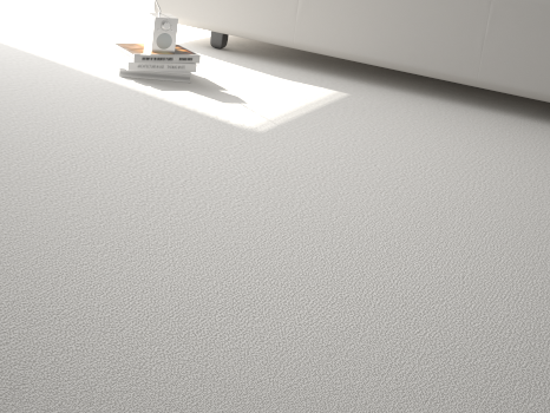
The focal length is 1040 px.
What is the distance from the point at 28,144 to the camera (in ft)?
9.33

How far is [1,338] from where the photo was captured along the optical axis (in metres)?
1.81

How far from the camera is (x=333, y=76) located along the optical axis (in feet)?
14.0

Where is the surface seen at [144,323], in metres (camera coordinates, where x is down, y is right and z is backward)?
(0.21, -0.24, -1.93)

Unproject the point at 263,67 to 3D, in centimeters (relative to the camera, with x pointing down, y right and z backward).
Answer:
(-57, -5, -423)

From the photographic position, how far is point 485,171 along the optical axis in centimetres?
319

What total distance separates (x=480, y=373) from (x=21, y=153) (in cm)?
140

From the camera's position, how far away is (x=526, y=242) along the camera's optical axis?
262 centimetres

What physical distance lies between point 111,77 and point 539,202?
1.60m

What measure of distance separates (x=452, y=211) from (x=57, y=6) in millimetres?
2856

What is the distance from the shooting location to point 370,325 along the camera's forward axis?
205 centimetres

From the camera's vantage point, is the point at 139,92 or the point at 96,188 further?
the point at 139,92

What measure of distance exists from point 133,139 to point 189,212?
0.59m

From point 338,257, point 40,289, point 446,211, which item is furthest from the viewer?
point 446,211

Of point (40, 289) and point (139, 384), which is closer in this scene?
point (139, 384)

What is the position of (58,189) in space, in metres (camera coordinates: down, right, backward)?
(-0.04, -0.53, -2.54)

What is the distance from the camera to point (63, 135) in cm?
297

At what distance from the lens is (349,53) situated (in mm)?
4143

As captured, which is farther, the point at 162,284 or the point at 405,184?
the point at 405,184

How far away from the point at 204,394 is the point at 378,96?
2.45 meters

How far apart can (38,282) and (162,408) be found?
19.3 inches

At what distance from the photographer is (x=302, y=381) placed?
1805mm

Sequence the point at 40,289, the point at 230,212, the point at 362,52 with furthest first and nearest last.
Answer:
the point at 362,52, the point at 230,212, the point at 40,289
